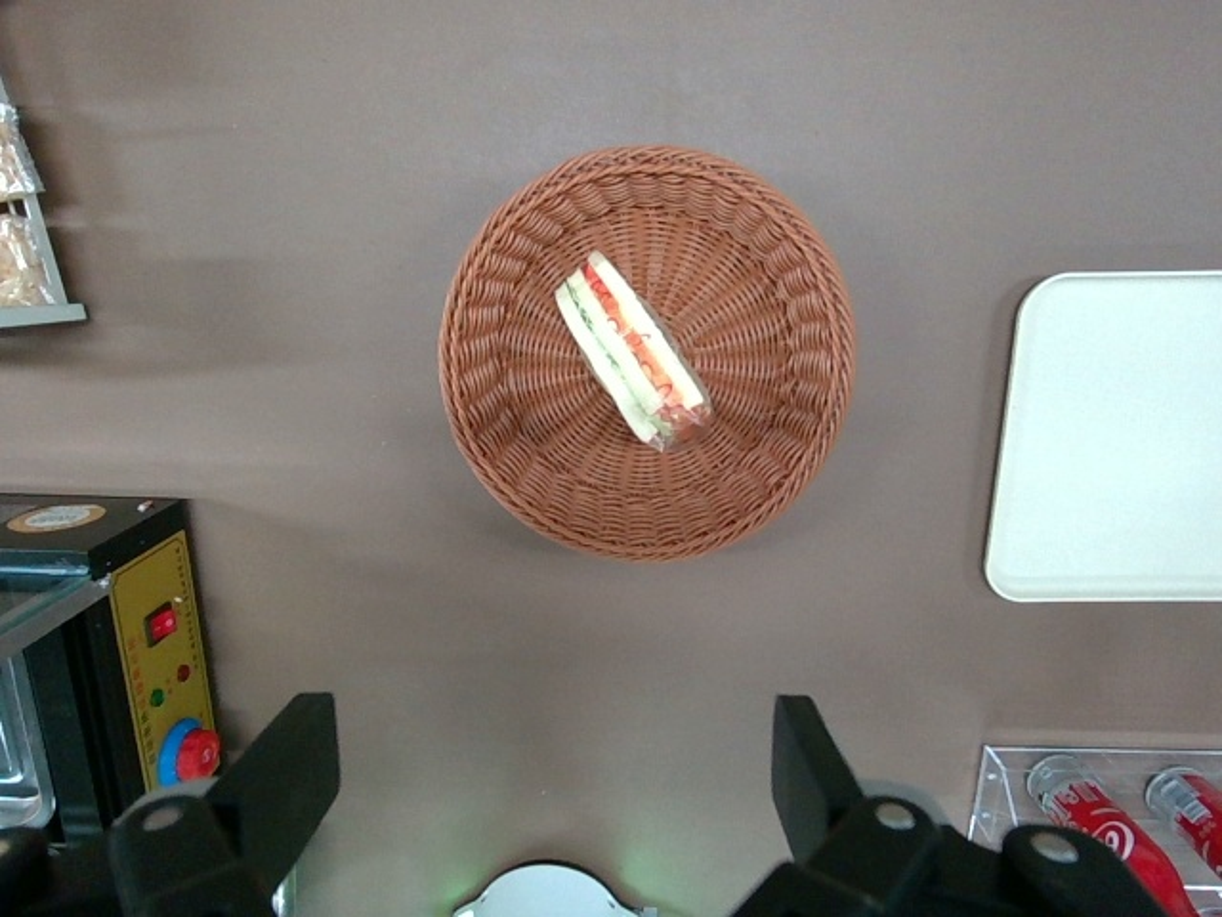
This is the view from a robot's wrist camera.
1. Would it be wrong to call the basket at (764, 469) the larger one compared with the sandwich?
no
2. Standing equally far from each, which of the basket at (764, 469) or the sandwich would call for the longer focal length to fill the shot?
the sandwich
